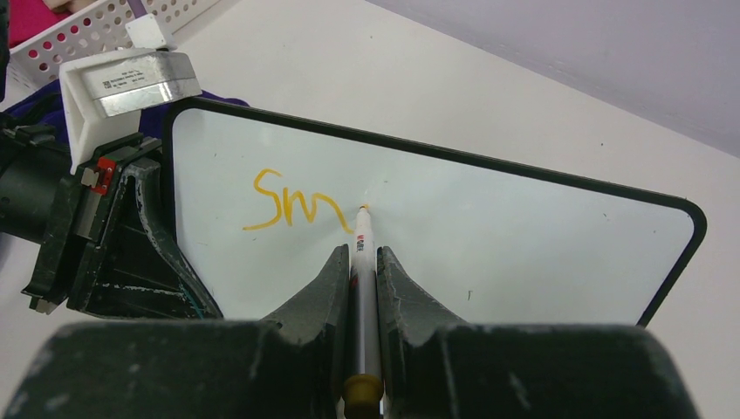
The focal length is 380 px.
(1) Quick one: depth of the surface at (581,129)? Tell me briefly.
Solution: Depth: 48.7 centimetres.
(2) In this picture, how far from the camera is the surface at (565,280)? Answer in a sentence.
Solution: It's about 22.6 centimetres away.
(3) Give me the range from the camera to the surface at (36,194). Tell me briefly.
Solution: 20.4 centimetres from the camera.
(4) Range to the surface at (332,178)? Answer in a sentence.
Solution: It's 21.1 centimetres away.
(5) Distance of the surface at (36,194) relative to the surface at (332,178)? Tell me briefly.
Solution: approx 16.2 centimetres
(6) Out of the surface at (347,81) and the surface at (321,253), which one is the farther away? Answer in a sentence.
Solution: The farther one is the surface at (347,81).
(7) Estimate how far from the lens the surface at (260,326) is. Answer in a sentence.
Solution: I'd say 3.6 centimetres.
